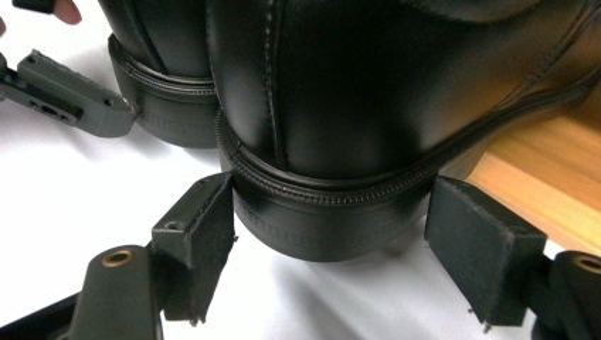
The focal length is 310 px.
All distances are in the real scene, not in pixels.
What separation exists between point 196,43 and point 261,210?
0.077m

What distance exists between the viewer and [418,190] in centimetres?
8.7

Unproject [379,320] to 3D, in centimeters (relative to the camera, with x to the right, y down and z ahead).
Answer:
(3.3, 6.3, 12.8)

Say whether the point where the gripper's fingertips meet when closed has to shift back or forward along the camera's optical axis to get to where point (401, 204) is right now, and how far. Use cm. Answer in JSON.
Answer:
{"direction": "back", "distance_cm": 2.6}

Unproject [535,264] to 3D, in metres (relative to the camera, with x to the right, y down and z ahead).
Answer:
(0.049, 0.020, 0.064)

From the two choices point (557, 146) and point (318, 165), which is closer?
point (318, 165)

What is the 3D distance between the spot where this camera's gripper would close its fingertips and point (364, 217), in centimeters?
3.2

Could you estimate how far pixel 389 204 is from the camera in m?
0.083

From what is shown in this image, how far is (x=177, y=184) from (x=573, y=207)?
0.195 m

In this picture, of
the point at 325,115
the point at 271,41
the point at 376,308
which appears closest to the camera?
the point at 271,41

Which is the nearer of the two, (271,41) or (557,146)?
(271,41)

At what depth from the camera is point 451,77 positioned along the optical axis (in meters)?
0.073

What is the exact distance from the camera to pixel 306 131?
0.074 meters

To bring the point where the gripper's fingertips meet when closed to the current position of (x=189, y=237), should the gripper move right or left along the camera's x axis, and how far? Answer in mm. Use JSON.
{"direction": "left", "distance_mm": 32}

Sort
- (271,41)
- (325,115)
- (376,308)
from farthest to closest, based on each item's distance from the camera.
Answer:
(376,308) > (325,115) > (271,41)

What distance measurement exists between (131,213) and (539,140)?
0.729ft

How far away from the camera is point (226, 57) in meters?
0.068

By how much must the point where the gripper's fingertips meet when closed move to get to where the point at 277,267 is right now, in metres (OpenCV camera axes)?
(-0.020, 0.039, 0.032)

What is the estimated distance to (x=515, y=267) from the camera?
65 millimetres

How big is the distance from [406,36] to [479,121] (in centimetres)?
4.4

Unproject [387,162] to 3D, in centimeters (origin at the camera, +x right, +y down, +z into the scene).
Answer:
(2.2, -0.2, 7.7)

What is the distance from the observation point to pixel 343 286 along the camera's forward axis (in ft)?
0.449

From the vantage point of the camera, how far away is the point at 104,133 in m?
0.139

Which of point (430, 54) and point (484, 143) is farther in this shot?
point (484, 143)

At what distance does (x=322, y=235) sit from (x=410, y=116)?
0.040m

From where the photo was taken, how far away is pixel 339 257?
0.094 meters
